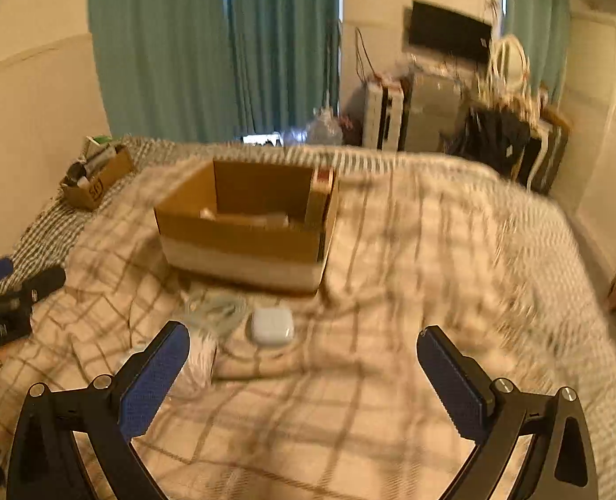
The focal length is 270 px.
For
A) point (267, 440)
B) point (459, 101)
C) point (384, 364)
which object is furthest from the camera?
point (459, 101)

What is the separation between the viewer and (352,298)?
33.4 centimetres

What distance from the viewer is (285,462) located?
0.146m

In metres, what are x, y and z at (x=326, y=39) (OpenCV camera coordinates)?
(0.160, -1.765, 1.801)

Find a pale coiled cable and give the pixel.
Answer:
(216, 310)

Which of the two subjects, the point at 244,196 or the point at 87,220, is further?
the point at 87,220

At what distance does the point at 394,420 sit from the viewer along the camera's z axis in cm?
17.8

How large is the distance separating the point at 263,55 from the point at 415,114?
4.518ft

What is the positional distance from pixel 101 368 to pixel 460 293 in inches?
18.04

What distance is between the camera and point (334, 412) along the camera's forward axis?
18.9 cm

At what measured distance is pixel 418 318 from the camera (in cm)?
32.7

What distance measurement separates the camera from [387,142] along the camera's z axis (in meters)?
1.920

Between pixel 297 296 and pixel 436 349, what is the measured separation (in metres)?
0.270

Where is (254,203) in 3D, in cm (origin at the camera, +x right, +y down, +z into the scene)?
(-9.5, -8.3, 47.9)

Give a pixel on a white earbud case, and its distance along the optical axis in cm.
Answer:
[271,325], 30.2 cm

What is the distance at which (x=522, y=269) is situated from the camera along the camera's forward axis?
0.372 metres

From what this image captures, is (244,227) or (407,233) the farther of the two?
(407,233)

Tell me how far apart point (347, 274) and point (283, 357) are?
0.165 m

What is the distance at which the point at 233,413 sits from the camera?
19.4cm
